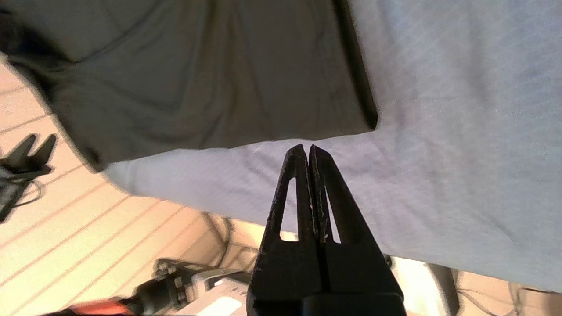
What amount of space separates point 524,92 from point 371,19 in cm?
10.2

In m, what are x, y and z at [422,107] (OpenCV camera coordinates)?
(0.097, -0.036, 0.198)

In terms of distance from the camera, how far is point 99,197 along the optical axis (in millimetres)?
1347

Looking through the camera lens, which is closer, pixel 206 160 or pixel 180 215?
pixel 206 160

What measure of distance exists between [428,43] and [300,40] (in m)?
0.091

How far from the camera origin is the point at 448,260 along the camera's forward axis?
277mm

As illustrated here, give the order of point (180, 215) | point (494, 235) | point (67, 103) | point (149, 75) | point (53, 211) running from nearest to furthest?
point (494, 235) < point (149, 75) < point (67, 103) < point (53, 211) < point (180, 215)

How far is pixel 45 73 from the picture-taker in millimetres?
465

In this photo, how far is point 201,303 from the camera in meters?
0.556

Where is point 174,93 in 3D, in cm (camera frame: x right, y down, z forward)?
(-13.1, -7.8, 33.5)

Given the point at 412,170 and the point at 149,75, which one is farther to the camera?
the point at 149,75

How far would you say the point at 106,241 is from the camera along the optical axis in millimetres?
1361

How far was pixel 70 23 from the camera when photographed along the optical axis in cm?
39.2

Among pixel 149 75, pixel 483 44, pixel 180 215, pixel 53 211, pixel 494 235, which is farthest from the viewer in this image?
pixel 180 215

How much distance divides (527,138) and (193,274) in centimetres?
71.6

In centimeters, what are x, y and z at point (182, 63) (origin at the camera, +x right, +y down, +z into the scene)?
(-11.0, -10.4, 30.5)

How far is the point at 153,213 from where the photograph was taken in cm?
155.0

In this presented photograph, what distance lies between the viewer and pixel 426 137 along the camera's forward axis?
0.208 meters

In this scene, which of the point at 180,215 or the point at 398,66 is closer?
the point at 398,66

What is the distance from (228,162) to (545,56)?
0.307 metres

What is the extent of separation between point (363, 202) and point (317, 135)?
88 mm

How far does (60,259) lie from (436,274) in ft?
4.826

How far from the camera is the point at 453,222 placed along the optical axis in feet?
0.791
